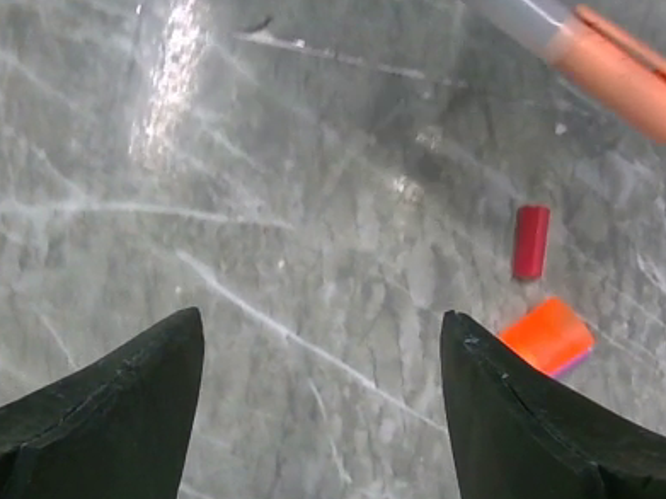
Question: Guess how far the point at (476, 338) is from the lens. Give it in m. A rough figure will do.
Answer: 0.12 m

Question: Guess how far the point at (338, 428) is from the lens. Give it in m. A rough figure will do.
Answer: 0.28 m

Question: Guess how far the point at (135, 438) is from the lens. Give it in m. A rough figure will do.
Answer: 0.11 m

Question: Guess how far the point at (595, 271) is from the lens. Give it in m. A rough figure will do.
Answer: 0.29 m

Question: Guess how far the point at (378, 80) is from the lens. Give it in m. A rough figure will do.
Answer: 0.29 m

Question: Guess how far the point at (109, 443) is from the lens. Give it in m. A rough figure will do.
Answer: 0.09 m

